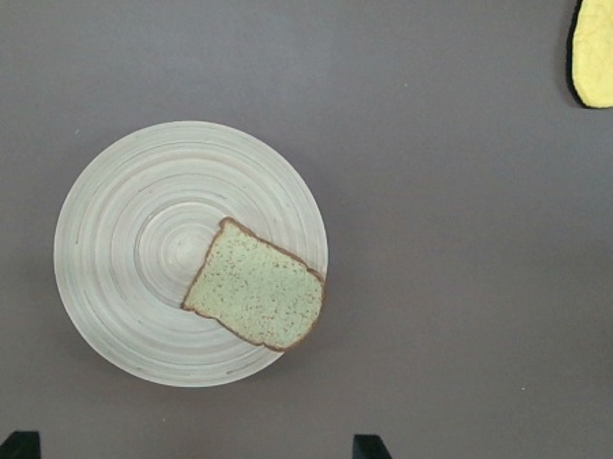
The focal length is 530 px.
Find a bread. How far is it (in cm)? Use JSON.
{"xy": [254, 286], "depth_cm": 58.5}
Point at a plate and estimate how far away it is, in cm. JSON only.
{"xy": [142, 211], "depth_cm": 59.3}
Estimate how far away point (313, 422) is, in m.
0.664
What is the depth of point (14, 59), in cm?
57.0
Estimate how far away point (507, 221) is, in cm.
63.0
